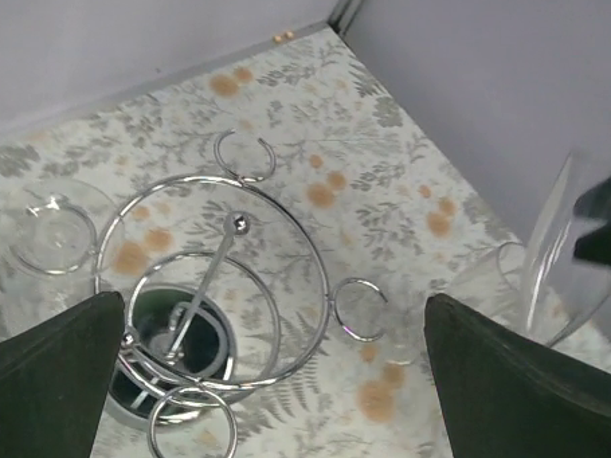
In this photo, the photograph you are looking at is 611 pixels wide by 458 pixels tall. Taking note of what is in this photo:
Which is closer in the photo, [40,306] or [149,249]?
[40,306]

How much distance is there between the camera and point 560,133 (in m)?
0.739

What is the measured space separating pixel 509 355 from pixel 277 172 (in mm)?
597

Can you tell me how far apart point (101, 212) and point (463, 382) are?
20.33 inches

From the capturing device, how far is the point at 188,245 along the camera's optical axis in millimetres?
585

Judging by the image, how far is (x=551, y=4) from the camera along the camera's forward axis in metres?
0.677

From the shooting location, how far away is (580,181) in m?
0.317

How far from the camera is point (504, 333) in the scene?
11.1 cm

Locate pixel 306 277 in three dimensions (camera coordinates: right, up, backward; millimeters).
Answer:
(1, -58, -626)

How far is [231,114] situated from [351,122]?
18.5 cm

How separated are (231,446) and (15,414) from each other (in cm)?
44.6

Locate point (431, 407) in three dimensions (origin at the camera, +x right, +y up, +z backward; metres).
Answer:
(0.146, -0.208, -0.608)

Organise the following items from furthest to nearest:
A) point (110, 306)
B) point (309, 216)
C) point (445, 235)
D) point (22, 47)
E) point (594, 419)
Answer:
point (445, 235) > point (309, 216) > point (22, 47) > point (110, 306) > point (594, 419)

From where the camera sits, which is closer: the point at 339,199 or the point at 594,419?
the point at 594,419

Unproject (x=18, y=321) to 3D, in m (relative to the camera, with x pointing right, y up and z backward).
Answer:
(-0.272, -0.088, -0.478)

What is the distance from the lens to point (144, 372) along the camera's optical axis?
48.4cm

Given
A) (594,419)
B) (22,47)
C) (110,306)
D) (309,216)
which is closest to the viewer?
(594,419)

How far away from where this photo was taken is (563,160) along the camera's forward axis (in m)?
0.754

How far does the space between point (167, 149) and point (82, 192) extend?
0.118 m

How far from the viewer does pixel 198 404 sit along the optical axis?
1.620 feet

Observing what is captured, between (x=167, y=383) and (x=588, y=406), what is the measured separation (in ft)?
1.531

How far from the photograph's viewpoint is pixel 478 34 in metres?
0.758

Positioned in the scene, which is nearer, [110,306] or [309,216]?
[110,306]
